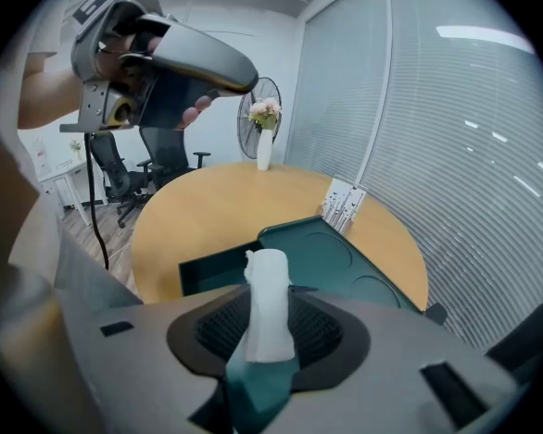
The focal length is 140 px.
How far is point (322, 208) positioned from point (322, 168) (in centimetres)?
83.4

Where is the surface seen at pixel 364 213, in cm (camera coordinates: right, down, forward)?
(37.4, -1.5, 50.5)

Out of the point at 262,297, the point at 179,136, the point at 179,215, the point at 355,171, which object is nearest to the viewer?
the point at 262,297

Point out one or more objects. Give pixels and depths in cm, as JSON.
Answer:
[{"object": "lid", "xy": [342, 260], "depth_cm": 19.7}]

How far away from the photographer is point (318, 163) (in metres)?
1.124

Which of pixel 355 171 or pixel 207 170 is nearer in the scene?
pixel 207 170

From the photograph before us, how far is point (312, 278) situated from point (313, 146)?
1.269 m

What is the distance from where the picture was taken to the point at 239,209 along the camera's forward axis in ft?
1.323

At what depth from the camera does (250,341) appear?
0.089 metres

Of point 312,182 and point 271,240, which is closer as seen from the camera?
point 271,240

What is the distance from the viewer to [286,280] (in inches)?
4.56

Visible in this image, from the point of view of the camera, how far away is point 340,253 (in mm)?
210

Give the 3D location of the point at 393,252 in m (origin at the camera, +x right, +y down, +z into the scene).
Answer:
(0.359, 0.103, 0.332)

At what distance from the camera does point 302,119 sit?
4.180 ft

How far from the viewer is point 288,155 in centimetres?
164.3

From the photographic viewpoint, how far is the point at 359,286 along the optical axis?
0.160 m

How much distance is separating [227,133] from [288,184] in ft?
4.780

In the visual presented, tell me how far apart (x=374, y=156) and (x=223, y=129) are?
1.664 meters
